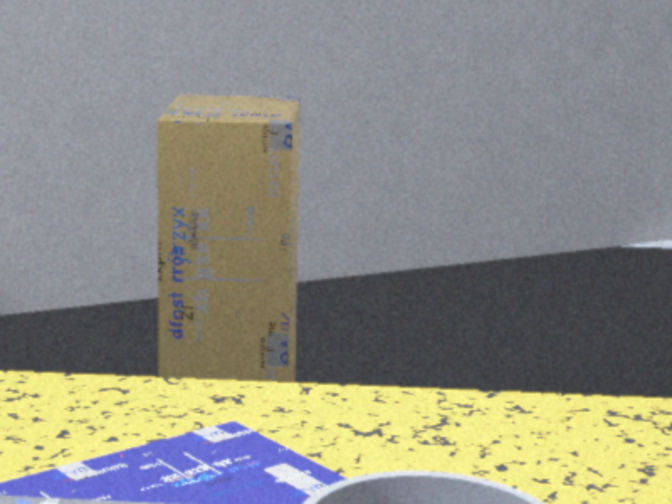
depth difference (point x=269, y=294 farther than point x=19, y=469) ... 1.314 metres
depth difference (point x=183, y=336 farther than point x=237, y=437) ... 1.324 metres
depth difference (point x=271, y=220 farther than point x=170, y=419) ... 1.223 metres
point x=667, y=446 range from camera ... 0.691 metres
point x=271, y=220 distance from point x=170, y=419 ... 1.229 metres
